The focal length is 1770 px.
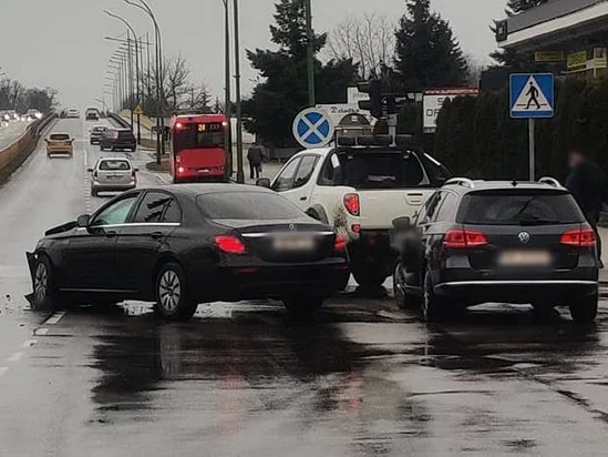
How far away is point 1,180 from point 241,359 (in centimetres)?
6603

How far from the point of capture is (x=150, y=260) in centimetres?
1790

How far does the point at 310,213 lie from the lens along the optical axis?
21397 millimetres

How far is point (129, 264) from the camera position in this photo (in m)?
18.2

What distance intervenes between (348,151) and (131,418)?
11.3 meters

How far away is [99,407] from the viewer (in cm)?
1110

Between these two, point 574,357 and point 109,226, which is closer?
point 574,357

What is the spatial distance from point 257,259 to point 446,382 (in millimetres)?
4998

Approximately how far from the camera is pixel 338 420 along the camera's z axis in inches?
412

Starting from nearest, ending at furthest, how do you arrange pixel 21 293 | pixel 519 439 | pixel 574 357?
pixel 519 439, pixel 574 357, pixel 21 293

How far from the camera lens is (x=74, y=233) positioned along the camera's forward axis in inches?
757

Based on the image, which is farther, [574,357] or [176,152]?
[176,152]

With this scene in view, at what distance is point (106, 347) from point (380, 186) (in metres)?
6.93

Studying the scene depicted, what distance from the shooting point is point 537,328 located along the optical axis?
16.8m

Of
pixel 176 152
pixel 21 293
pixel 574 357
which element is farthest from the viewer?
pixel 176 152

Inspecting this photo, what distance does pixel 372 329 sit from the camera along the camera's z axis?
1679 cm

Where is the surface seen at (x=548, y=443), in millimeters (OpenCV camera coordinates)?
(1295, 1139, 9551)

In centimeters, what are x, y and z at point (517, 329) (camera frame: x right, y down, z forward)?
(198, 94, 1671)

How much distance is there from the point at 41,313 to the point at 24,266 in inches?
317

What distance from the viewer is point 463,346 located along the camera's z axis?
1516cm

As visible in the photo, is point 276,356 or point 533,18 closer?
point 276,356

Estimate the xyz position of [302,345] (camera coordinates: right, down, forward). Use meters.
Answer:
(-0.01, 1.00, 15.27)

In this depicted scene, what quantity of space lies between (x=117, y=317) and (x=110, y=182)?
4726cm
